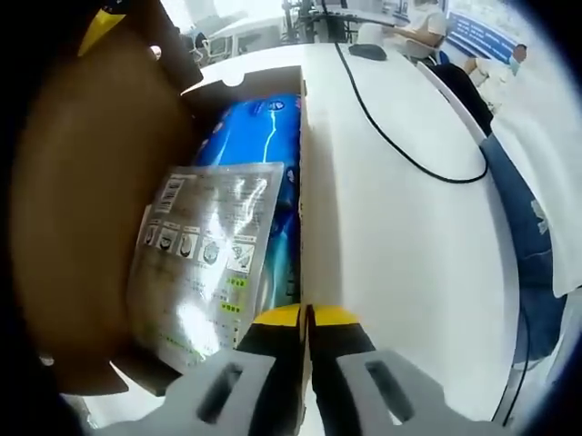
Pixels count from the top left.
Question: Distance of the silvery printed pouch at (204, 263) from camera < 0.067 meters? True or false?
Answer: False

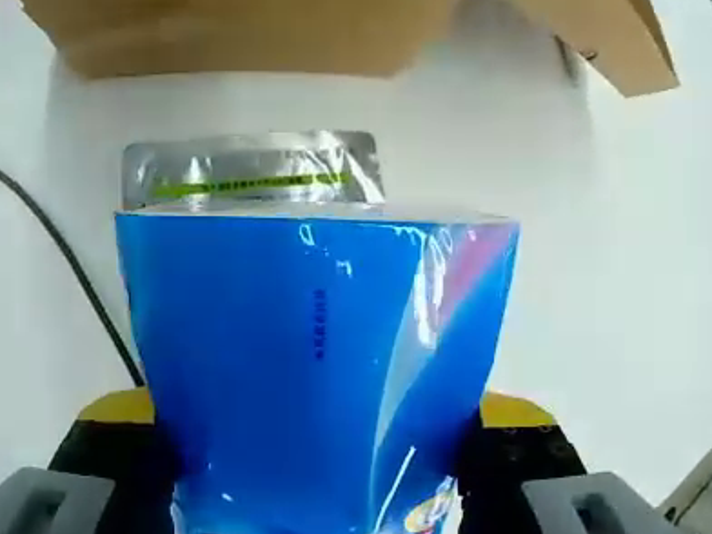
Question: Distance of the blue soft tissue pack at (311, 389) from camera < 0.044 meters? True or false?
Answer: False

